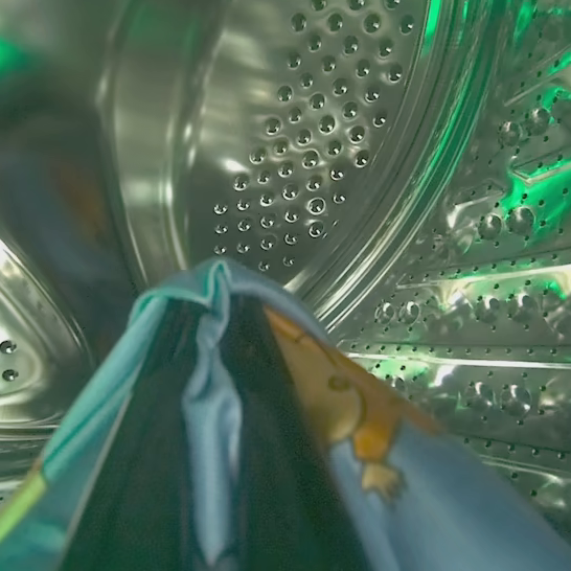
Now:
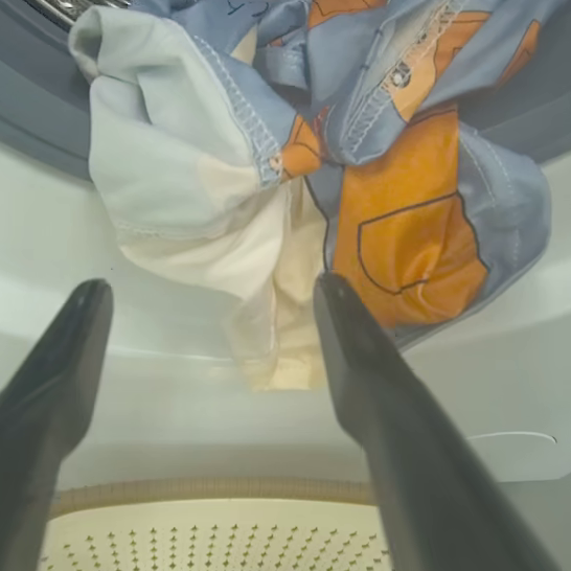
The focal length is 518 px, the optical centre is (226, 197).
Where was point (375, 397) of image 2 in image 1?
moved
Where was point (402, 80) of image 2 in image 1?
out of view
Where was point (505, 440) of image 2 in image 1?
out of view
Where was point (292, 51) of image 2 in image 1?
out of view
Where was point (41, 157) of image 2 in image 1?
out of view
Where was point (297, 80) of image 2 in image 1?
out of view
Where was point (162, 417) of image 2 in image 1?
out of view
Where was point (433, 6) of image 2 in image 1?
out of view
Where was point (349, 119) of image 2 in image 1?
out of view
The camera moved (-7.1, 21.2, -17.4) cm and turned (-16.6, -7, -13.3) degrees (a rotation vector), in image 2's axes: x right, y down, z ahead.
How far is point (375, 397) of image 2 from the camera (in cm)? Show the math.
In image 1: it moved, so can't triangulate
Estimated depth ≈ 7.3 cm
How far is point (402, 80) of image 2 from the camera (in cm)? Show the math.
In image 1: out of view, so can't triangulate
Estimated depth ≈ 18.3 cm
